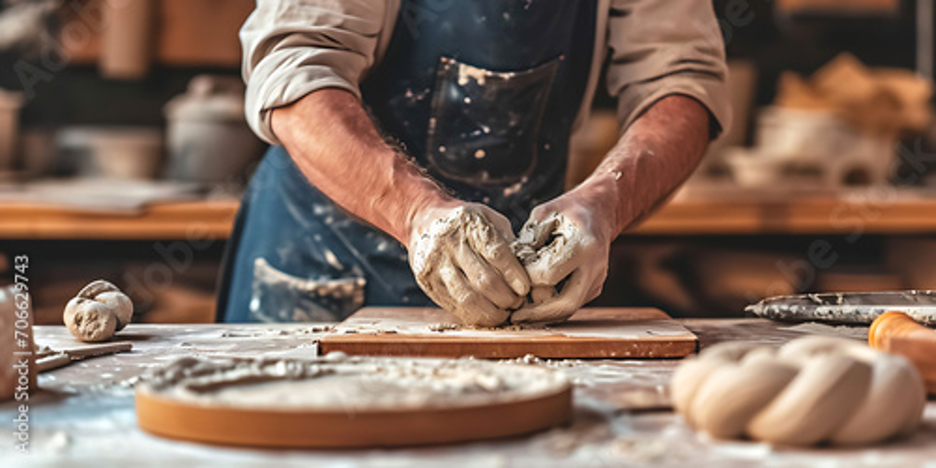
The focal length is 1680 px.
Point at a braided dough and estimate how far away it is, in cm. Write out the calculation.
Pixel: (800, 392)
Endpoints: (672, 390), (925, 397)
Apparent size = sqrt((925 - 672)**2 + (397 - 390)**2) = 253 px
Actual size ~ 17.8 cm
Depth = focal length * actual size / apparent size = 1680 * 17.8 / 253 = 118.2 cm
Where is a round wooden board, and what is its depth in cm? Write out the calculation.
Pixel: (347, 424)
Endpoints: (141, 424), (568, 420)
Apparent size = sqrt((568 - 141)**2 + (424 - 420)**2) = 427 px
Actual size ~ 30.1 cm
Depth = focal length * actual size / apparent size = 1680 * 30.1 / 427 = 118.4 cm
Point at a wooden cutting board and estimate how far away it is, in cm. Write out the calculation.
Pixel: (511, 341)
Endpoints: (324, 337), (695, 337)
Apparent size = 695 - 324 = 371 px
Actual size ~ 33.6 cm
Depth = focal length * actual size / apparent size = 1680 * 33.6 / 371 = 152.2 cm
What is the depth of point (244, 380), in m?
1.284
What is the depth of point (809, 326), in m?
1.685
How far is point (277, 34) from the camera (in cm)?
183.3
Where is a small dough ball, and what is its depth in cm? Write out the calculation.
Pixel: (98, 311)
Endpoints: (66, 324), (128, 298)
Apparent size = sqrt((128 - 66)**2 + (324 - 298)**2) = 67 px
Actual size ~ 6.3 cm
Depth = focal length * actual size / apparent size = 1680 * 6.3 / 67 = 158.0 cm
